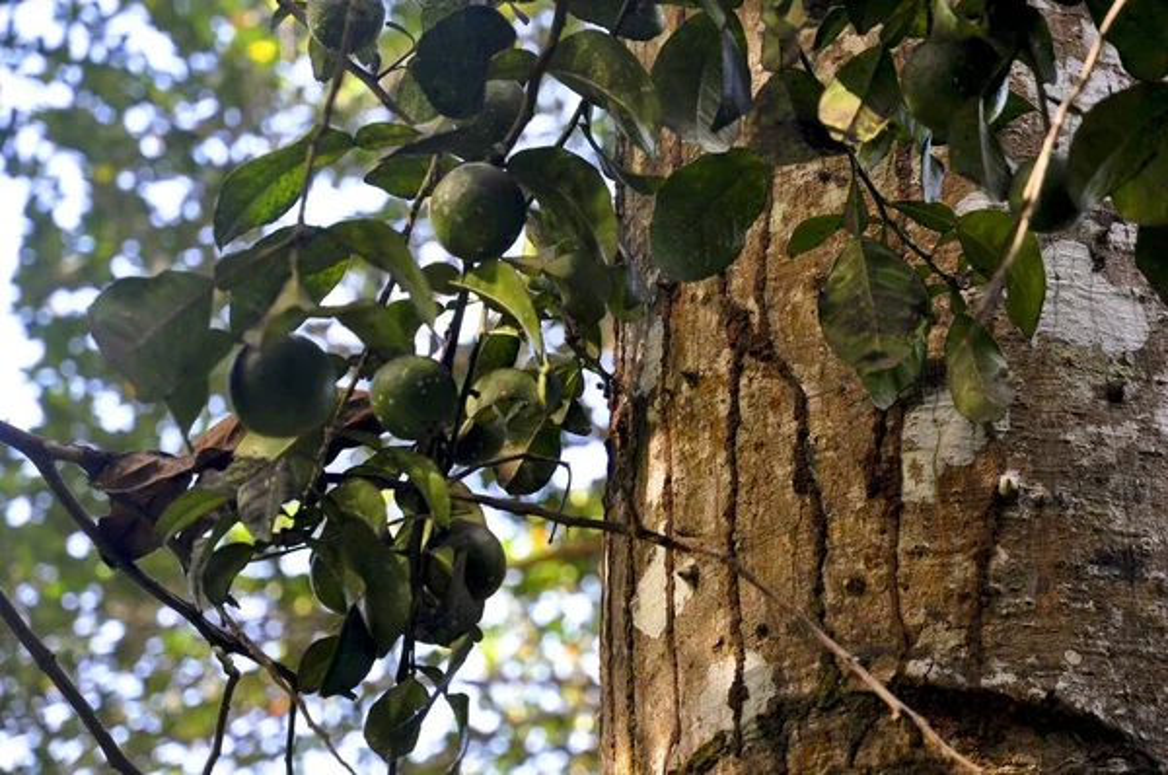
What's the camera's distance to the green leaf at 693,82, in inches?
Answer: About 51.5 inches.
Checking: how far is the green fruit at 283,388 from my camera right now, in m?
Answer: About 1.139 metres.
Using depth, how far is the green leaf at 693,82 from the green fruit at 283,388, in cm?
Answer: About 30.8 centimetres.
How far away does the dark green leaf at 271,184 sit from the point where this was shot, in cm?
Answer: About 130.5 centimetres.
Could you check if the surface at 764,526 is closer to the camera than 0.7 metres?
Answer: No.
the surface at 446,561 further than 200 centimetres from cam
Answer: No.
